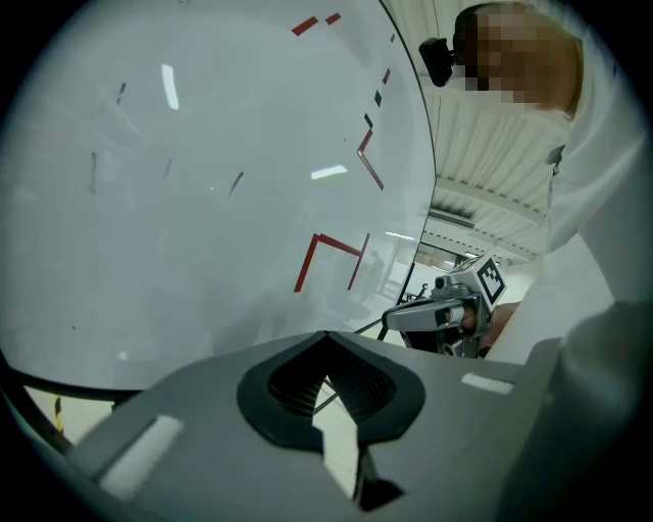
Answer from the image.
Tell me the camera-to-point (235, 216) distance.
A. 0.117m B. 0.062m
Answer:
A.
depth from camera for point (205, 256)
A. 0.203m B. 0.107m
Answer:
B.
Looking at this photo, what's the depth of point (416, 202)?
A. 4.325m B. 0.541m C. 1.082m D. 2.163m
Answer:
B.
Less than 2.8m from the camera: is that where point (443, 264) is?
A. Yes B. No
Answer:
B.
